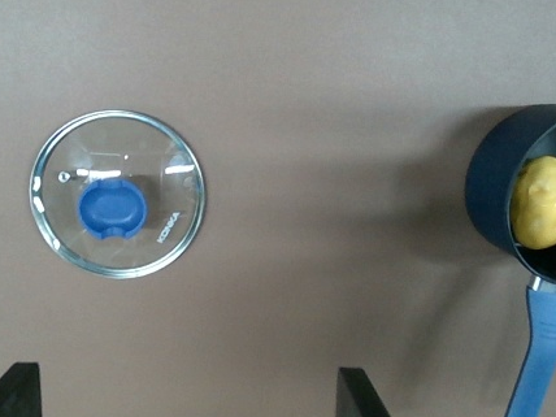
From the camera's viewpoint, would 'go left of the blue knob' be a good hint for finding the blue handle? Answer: no
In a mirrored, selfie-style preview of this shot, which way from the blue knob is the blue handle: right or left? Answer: left
